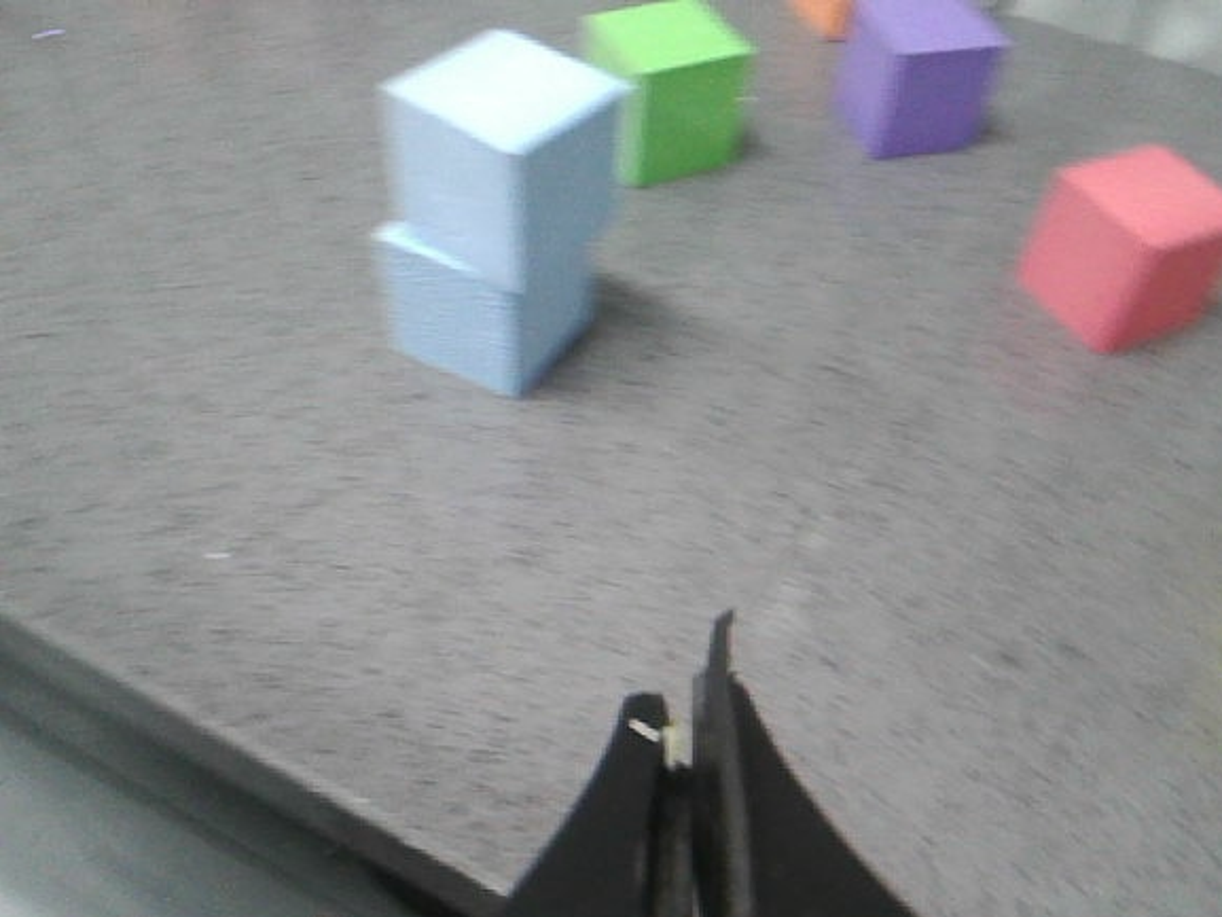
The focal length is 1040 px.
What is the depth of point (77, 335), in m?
0.433
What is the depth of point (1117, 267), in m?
0.449
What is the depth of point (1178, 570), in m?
0.396
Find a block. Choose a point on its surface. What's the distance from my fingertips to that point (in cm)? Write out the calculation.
Where the fingertips would meet: pixel (696, 769), depth ≈ 11.7 cm
Block: pixel (1134, 238), depth ≈ 43.7 cm
Forward = object depth - fingertip depth = 43.7 - 11.7 = 32.0 cm
Right of the fingertips ≈ 19.0 cm
Down from the fingertips ≈ -13.4 cm
Total distance = √(forward² + right² + down²) = √(32.0² + 19.0² + (-13.4)²) = 39.6 cm
